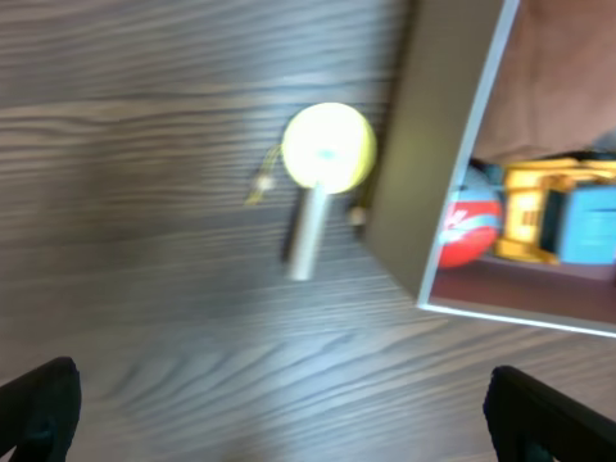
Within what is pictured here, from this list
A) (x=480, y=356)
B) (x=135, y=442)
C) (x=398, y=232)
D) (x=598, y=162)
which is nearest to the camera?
(x=398, y=232)

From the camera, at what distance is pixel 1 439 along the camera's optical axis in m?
0.07

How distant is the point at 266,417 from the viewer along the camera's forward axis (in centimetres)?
28.7

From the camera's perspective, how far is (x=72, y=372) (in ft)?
0.29

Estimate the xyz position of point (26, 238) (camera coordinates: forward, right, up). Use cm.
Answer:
(22.8, -16.1, -0.4)

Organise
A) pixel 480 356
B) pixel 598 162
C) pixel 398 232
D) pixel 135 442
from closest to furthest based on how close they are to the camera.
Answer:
1. pixel 398 232
2. pixel 598 162
3. pixel 135 442
4. pixel 480 356

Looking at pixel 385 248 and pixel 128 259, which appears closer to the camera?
pixel 385 248

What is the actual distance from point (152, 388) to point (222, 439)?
0.06 metres

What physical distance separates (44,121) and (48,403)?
0.19 m

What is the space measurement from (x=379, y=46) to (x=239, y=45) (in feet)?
0.25

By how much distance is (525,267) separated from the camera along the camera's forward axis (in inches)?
11.18

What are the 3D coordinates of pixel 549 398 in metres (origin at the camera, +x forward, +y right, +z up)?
(0.078, 0.044, -0.031)

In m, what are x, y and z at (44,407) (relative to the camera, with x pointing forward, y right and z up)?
(0.078, -0.052, -0.035)

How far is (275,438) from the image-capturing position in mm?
293

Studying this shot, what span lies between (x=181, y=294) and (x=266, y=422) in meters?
0.11

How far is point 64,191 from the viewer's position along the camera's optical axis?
0.23 meters

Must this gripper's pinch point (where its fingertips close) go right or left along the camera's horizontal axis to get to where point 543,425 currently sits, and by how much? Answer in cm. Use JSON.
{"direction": "right", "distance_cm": 4.9}

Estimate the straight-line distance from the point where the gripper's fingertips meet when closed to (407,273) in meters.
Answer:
0.11

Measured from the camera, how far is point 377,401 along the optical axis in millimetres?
298

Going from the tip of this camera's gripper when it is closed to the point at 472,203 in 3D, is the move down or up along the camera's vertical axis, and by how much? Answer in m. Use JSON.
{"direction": "up", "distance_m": 0.047}

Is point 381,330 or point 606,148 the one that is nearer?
point 606,148

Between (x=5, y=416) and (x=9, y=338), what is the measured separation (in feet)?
0.72

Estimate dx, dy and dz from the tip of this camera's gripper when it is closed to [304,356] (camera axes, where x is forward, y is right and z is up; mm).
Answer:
(184, 4, -50)

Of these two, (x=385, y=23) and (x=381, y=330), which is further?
(x=381, y=330)

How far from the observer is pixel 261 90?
228mm

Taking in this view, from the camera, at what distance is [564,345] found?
1.021 feet

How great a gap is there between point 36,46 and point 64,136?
0.150 feet
